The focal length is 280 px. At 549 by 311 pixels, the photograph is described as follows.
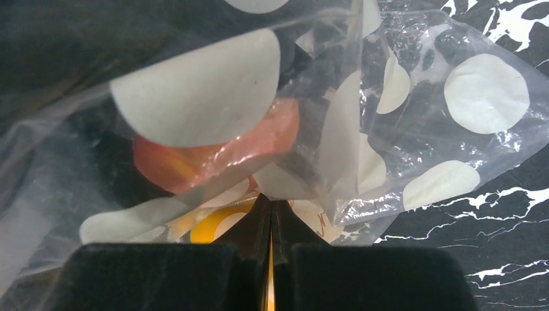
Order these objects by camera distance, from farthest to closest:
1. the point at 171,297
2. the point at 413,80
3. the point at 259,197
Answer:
the point at 413,80 > the point at 259,197 > the point at 171,297

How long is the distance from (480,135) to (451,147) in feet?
0.053

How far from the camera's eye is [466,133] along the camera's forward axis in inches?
6.61

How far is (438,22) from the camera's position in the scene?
5.20 inches

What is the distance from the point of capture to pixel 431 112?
0.171 metres

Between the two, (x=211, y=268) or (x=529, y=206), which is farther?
(x=529, y=206)

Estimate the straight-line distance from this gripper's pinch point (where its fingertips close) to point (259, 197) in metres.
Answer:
0.020

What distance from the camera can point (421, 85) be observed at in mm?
162

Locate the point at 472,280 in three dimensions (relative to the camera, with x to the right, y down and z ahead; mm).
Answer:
(144, 88, 201)

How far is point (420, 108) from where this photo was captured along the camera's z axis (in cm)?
17.1

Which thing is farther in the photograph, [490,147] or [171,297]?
[490,147]

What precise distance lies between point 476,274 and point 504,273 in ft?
0.053

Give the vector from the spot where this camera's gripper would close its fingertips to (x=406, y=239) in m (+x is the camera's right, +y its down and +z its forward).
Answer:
(0.095, 0.038, 0.048)

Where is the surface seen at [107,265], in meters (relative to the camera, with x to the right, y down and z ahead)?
(-0.020, 0.013, 0.033)

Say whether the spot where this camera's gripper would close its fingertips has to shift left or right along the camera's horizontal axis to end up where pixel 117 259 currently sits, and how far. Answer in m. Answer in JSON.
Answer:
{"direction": "left", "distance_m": 0.017}

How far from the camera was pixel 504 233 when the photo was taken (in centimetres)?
17.5

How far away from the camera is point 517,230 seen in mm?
172

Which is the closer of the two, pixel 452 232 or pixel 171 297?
pixel 171 297

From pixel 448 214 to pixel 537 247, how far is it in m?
0.057

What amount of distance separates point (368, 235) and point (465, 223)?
0.062 meters

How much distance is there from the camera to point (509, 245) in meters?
0.179

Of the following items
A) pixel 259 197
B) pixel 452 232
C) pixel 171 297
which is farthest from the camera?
pixel 452 232

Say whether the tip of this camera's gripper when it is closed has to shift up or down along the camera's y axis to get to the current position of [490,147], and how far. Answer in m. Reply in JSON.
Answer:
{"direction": "up", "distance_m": 0.026}

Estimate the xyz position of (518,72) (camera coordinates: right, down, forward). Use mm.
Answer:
(124, -44, 141)

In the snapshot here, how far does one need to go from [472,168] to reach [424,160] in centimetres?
2.8

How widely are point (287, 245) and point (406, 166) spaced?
13.6cm

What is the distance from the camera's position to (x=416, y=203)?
19.0 cm
